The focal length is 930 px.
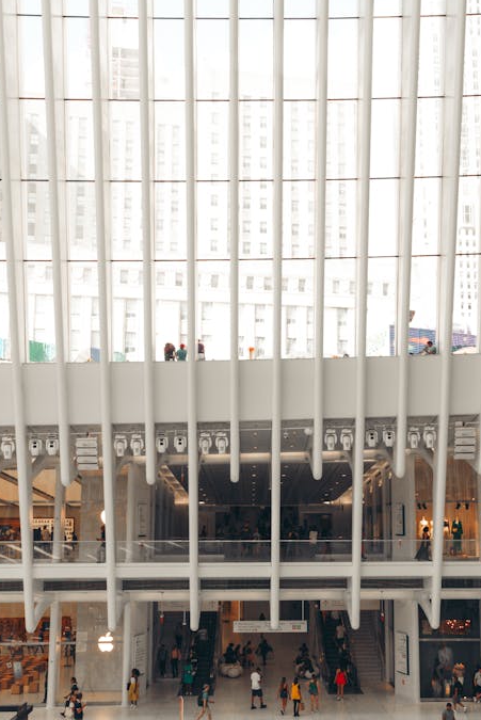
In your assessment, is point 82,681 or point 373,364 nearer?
point 373,364

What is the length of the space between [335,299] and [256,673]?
10466 millimetres

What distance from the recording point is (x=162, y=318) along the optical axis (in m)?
23.6

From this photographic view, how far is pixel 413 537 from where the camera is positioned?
26.0 m

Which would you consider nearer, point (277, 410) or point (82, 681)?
point (277, 410)

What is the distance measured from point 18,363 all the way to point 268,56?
977cm

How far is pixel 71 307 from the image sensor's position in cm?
2346

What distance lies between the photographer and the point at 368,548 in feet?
74.9

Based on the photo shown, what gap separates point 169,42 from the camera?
77.2 ft

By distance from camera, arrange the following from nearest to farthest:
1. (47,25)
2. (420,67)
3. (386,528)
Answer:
1. (47,25)
2. (420,67)
3. (386,528)

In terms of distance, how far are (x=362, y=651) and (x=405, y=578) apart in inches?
315

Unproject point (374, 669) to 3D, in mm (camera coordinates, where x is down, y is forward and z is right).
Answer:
(10451, 30777, 4536)

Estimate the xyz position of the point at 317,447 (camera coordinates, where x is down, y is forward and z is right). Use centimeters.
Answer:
(203, 2145, 178)

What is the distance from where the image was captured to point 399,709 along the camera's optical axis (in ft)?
81.2

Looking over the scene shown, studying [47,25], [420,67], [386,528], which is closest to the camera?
[47,25]

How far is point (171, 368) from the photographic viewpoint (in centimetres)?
2197

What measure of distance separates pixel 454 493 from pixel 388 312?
667 centimetres

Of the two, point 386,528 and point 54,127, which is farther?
point 386,528

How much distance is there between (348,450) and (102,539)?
323 inches

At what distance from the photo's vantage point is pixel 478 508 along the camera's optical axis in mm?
26109

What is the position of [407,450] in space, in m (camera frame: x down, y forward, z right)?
(2.29, 23.24, 4.22)

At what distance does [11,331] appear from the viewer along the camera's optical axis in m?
21.3

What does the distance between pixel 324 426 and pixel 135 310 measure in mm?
5459
